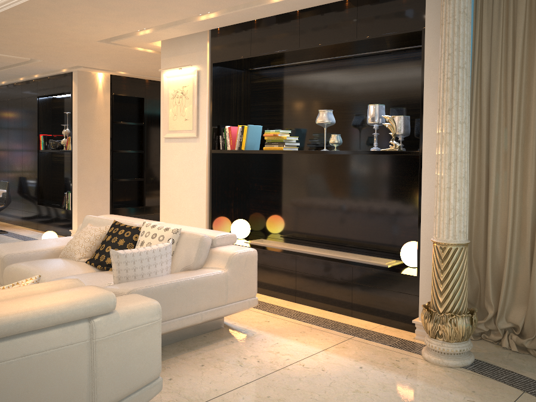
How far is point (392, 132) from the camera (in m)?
4.268
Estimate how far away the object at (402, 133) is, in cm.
454.0
